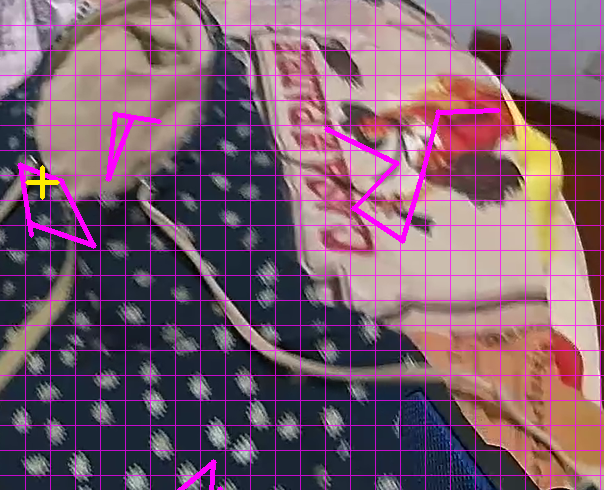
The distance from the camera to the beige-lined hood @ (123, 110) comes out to 30.6 centimeters.
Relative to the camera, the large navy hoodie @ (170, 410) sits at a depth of 24.0 centimeters.
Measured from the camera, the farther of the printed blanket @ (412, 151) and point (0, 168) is the printed blanket @ (412, 151).
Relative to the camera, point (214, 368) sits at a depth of 26.0 centimeters.
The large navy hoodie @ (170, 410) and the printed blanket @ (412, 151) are 27.6 centimeters apart.
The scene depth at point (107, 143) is 30.6 centimeters.
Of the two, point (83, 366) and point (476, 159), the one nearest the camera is point (83, 366).
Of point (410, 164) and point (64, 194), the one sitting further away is point (410, 164).
